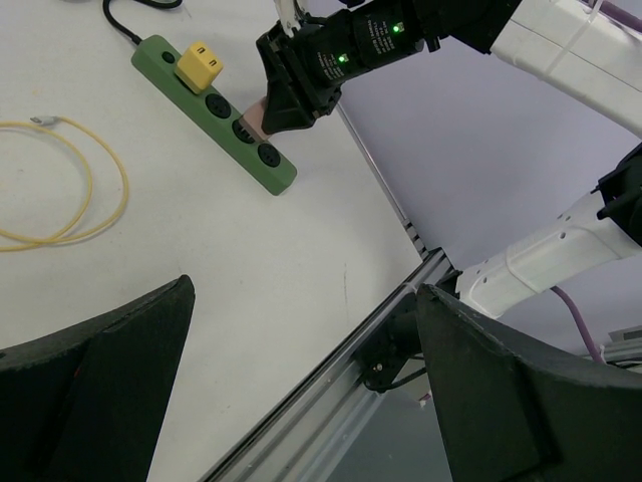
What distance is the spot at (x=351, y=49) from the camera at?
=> 36.0cm
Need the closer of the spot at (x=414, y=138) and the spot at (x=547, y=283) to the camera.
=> the spot at (x=547, y=283)
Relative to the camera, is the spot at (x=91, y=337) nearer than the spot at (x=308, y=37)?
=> yes
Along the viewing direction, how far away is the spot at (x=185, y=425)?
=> 36.0cm
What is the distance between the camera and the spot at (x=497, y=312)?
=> 48.1cm
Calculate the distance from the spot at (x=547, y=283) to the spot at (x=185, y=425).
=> 40.1cm
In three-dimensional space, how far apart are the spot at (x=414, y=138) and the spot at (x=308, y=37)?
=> 45.2cm
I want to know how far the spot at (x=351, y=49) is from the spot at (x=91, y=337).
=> 34.7cm
